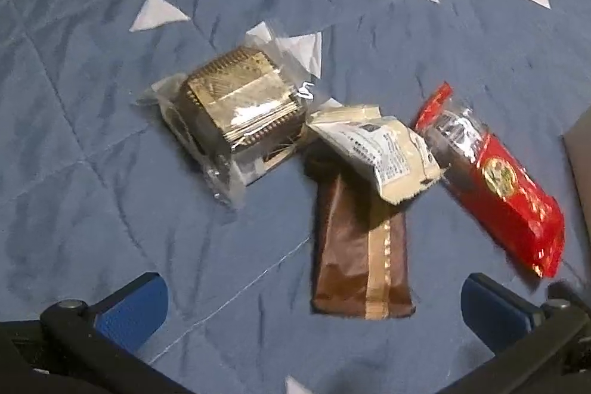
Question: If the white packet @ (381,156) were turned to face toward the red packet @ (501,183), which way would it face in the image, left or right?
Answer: Right

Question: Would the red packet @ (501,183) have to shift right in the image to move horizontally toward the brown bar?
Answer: No

